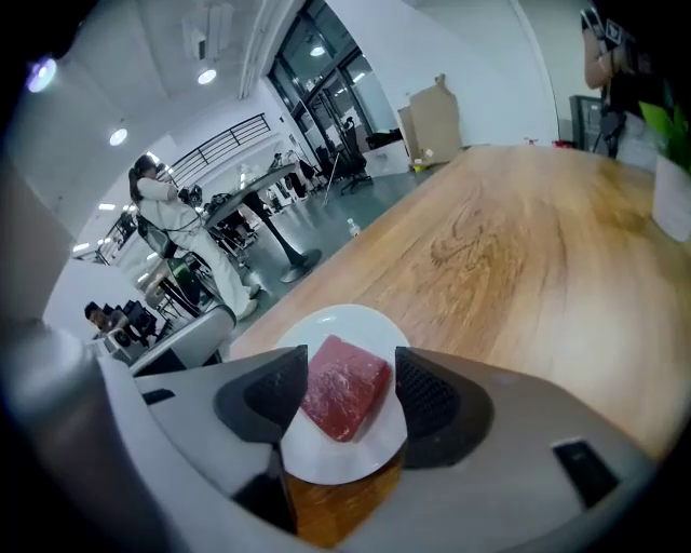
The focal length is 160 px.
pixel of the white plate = x=348, y=322
